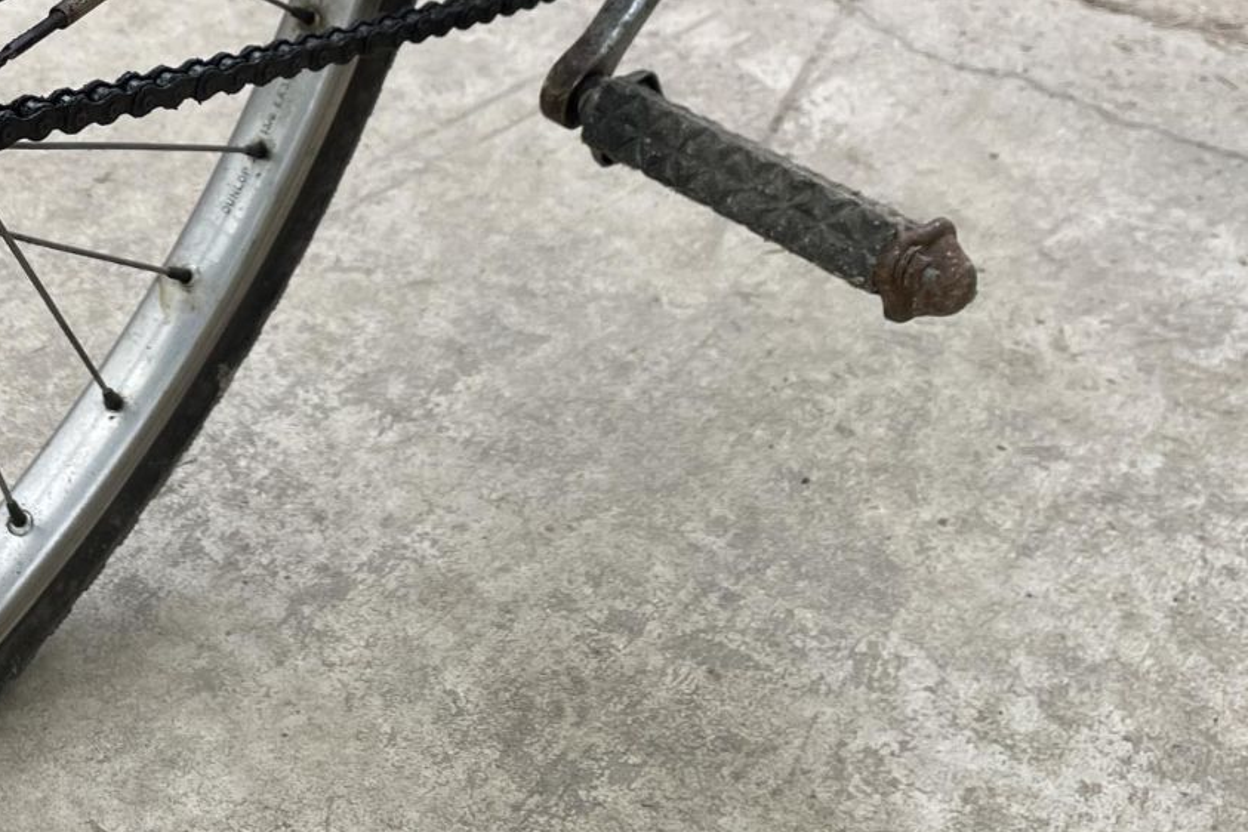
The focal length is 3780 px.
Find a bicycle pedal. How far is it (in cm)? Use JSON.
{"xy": [780, 200], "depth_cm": 103.6}
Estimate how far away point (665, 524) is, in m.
1.190
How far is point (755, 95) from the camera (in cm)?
140.7
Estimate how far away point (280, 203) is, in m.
1.142
